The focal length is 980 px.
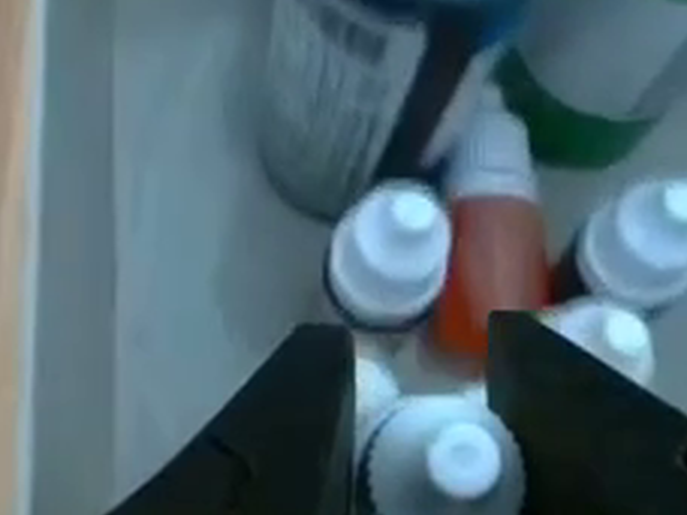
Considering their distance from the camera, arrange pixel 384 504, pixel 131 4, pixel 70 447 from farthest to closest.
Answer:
pixel 131 4, pixel 70 447, pixel 384 504

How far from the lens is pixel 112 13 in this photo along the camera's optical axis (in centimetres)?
18.7

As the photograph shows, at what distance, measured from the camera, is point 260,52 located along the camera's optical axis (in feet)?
0.63

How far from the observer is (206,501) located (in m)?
0.07

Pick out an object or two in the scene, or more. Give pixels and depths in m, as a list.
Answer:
- small white-capped food coloring bottle (432,480): 0.087 m

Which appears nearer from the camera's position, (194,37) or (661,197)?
(661,197)

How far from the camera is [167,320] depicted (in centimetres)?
17.3

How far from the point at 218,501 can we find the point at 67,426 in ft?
0.23

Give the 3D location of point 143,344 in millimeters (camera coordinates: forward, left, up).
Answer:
(171, 35, -15)

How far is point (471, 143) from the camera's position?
0.17m

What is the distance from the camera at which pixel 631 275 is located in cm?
14.9

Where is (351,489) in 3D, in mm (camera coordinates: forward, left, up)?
(88, -1, -20)

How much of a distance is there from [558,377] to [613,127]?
0.320 ft

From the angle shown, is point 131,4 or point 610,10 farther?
point 131,4

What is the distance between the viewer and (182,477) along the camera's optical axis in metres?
0.07

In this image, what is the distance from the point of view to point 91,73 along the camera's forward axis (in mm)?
162

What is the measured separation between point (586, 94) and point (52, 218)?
0.09m

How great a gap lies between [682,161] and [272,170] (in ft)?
0.27
